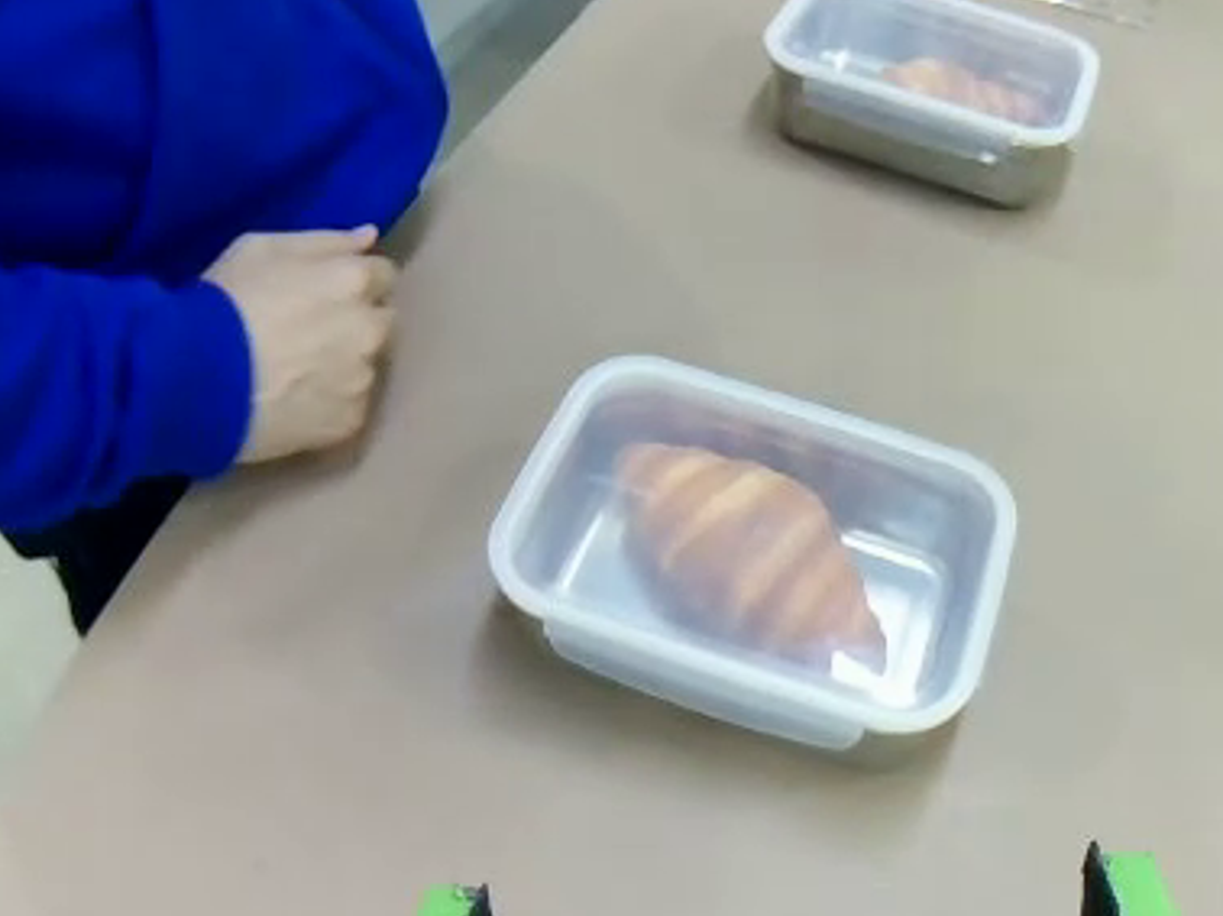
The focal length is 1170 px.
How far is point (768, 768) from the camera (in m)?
0.460
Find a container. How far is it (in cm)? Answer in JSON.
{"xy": [920, 516], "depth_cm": 50.5}
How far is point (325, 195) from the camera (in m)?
0.526
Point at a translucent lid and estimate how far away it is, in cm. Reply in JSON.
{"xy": [936, 53], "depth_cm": 71.1}
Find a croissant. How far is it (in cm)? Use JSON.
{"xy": [736, 538], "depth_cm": 47.3}
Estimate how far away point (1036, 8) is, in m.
0.812
